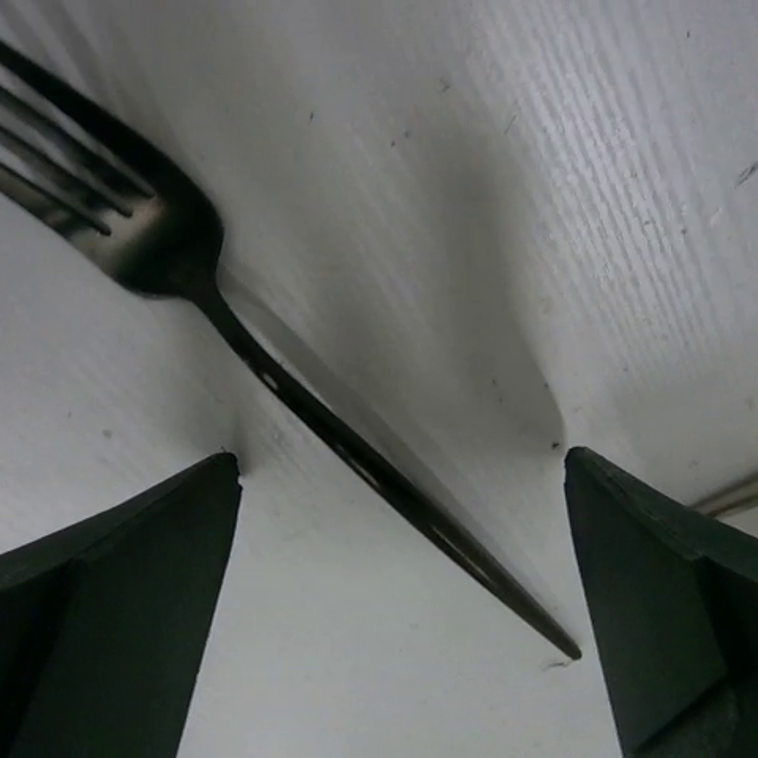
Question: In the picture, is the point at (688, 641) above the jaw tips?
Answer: No.

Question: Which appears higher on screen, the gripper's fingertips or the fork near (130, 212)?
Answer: The fork near (130, 212).

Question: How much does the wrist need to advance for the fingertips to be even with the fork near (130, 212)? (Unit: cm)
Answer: Roughly 2.1 cm.

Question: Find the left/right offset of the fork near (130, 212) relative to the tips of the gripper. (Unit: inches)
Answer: Left: 2.0 in.

